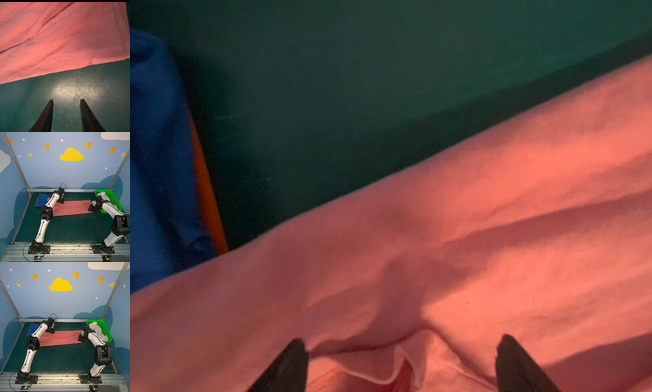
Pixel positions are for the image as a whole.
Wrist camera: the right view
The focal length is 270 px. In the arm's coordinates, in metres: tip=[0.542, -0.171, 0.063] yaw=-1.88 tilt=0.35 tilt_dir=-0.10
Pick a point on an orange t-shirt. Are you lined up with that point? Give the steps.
Orange t-shirt: pixel (202, 176)
Spot straight below the gripper: (406, 269)
Offset right in the picture ≈ -0.092 m
Offset up in the picture ≈ 0.048 m
Picture right, in the arm's axes = (cos(yaw), sin(yaw)) = (cos(-1.88), sin(-1.88)) = (-0.304, -0.953)
Picture up, in the arm's axes = (-sin(yaw), cos(yaw)) = (0.953, -0.304)
Move = offset right × picture right + offset up × picture up = -0.092 × (-0.304, -0.953) + 0.048 × (0.953, -0.304) = (0.074, 0.073) m
Target = tip + move = (0.542, -0.171) + (0.074, 0.073) = (0.616, -0.098) m
Length of the move = √(0.074² + 0.073²) = 0.104 m
Lined up (within 0.02 m)? 0.104 ≥ 0.02, so no
